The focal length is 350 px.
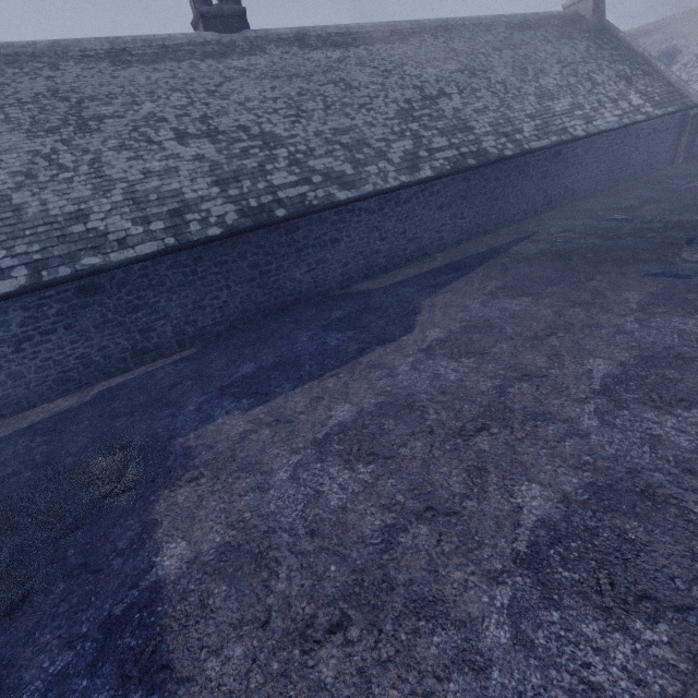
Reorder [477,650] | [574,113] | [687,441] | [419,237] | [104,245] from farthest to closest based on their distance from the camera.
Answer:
[574,113]
[419,237]
[104,245]
[687,441]
[477,650]

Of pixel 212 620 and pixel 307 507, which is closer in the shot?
pixel 212 620

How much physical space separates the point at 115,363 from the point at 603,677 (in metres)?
11.1

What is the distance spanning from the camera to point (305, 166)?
11.4 metres

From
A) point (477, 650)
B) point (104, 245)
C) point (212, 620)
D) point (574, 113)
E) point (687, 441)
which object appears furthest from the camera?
point (574, 113)

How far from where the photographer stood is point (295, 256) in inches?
439

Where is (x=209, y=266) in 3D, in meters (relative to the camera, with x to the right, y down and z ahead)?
(-3.98, -2.36, 10.00)

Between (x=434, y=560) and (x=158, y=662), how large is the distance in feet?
9.99

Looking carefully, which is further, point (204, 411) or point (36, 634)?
point (204, 411)

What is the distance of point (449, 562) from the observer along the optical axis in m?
3.87

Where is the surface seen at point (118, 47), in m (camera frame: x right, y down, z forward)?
(-7.95, -10.39, 12.02)

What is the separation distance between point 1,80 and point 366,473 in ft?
50.7

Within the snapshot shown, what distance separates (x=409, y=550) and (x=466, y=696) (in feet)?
4.28

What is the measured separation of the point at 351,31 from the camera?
50.9 feet

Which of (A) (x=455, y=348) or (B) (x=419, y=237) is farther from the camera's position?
(B) (x=419, y=237)

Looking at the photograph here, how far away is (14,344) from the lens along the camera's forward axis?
8.40 metres

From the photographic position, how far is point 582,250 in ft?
37.3

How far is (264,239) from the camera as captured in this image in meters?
10.5

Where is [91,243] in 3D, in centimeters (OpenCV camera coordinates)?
(-650, -265, 879)

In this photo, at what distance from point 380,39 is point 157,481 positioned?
19.8 m

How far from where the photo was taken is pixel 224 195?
1025 centimetres

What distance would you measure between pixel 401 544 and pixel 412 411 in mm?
2398

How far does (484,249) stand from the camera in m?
13.5
